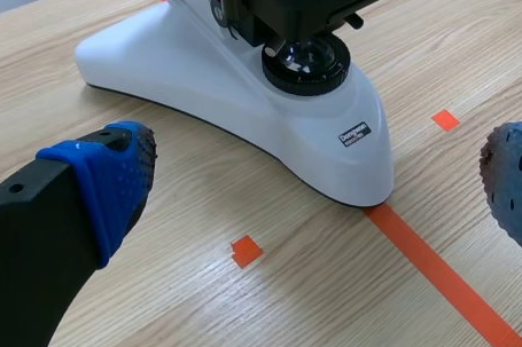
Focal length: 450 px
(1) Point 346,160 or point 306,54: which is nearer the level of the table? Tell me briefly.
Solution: The one that's lower is point 346,160.
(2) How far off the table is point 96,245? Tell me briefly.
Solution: Point 96,245 is 212 mm above the table.
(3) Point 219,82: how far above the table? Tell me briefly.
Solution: Relative to the table, the height of point 219,82 is 59 mm.
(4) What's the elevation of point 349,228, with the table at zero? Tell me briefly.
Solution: Point 349,228 is 0 mm above the table.
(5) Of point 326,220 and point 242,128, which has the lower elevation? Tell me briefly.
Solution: The one that's lower is point 326,220.
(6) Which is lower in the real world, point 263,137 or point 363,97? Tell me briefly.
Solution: The one that's lower is point 263,137.
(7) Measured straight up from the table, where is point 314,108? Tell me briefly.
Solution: Relative to the table, the height of point 314,108 is 70 mm.
